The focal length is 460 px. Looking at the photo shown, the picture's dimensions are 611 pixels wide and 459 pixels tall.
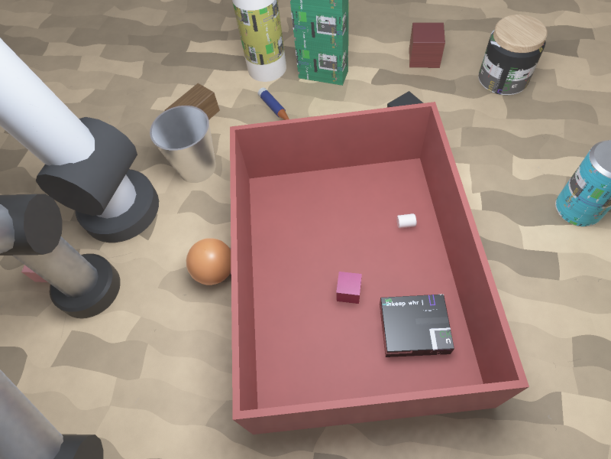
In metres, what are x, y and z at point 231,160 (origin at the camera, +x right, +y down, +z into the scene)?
(-0.102, -0.096, 0.639)

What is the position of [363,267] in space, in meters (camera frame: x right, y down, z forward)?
(0.084, 0.055, 0.671)

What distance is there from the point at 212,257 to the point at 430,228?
0.324 metres

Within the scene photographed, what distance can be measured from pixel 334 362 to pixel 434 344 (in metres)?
0.129

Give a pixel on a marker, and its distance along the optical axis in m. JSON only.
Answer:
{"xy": [273, 103], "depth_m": 0.831}

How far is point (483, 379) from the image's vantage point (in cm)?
57.4

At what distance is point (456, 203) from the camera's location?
601 millimetres

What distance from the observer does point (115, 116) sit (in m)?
0.869

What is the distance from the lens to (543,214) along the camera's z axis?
696 mm

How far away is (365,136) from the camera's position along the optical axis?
0.705 meters

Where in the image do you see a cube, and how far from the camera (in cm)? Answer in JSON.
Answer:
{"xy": [426, 45], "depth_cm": 83.2}

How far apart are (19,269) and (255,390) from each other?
16.81 inches

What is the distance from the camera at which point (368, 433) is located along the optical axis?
56.1 centimetres

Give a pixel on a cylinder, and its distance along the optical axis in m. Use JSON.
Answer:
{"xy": [406, 221], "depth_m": 0.683}

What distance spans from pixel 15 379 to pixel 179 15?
78.4 centimetres

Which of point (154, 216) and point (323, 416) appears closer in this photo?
point (323, 416)

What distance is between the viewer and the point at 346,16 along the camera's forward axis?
76.8 cm

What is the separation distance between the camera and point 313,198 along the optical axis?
0.738m

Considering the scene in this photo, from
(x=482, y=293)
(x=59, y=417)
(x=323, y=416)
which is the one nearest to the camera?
(x=323, y=416)

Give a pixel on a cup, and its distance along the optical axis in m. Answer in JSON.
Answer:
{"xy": [183, 134], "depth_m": 0.767}

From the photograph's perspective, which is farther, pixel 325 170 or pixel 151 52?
pixel 151 52
